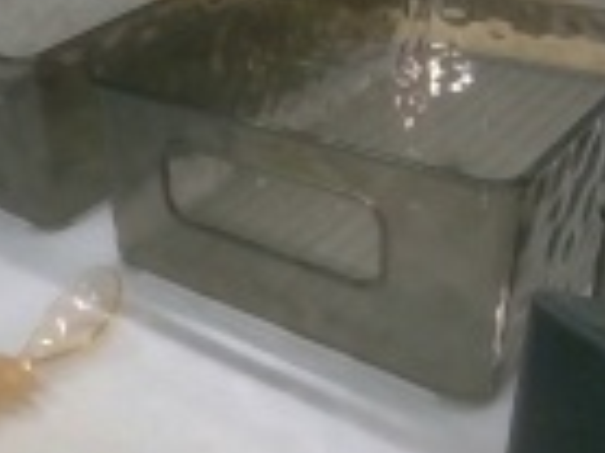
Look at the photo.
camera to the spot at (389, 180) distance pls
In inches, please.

Approximately 10.6 inches.

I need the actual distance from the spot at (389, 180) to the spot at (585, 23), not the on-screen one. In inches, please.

Looks like 10.6 inches.

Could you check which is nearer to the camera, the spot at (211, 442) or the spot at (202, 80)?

The spot at (211, 442) is nearer.

